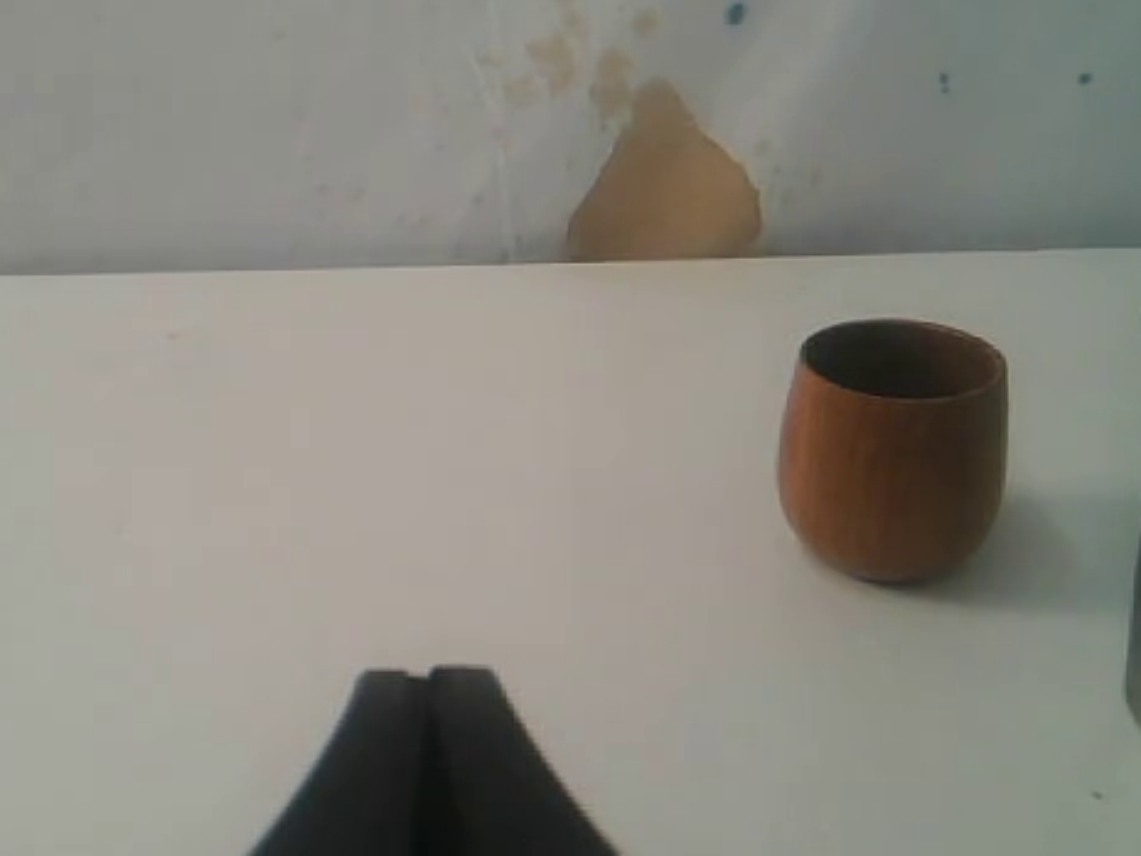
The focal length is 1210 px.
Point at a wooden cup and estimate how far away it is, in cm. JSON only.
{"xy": [896, 412], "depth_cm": 38.2}
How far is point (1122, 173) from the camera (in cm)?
65.8
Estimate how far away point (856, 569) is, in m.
0.418
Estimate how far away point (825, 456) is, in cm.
40.3
